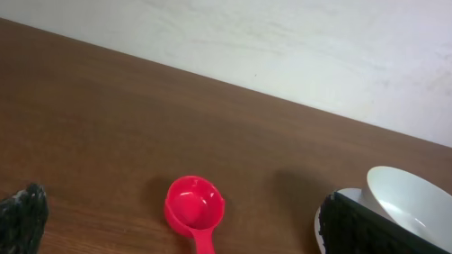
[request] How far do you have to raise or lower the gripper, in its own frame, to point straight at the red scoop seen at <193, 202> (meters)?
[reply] It's 0.16 m down in the gripper's frame.
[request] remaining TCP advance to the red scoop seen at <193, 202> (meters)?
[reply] The red scoop seen at <193, 202>: 0.16 m.
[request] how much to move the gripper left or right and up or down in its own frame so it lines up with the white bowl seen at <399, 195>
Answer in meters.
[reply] Go 0.24 m right and 0.17 m down.
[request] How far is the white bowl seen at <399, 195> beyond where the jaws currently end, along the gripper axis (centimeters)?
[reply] Looks like 18 cm.
